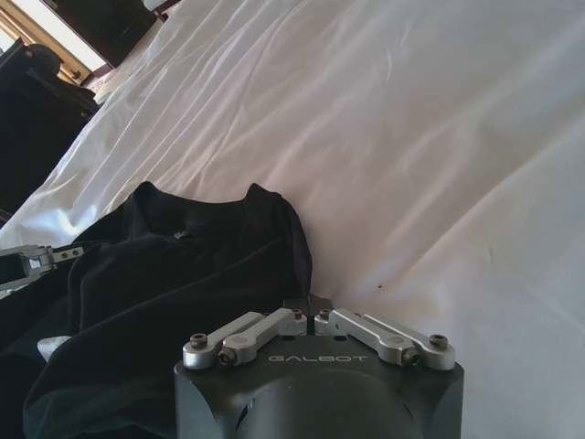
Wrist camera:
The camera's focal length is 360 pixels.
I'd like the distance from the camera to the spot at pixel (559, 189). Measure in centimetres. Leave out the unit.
18.2
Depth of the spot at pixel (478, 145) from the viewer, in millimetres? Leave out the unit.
220
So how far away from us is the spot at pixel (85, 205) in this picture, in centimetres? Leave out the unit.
52.1
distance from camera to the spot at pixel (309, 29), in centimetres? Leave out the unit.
40.6
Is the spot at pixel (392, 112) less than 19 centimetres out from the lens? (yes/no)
no
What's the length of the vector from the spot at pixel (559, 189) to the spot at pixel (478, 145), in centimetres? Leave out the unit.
5.4
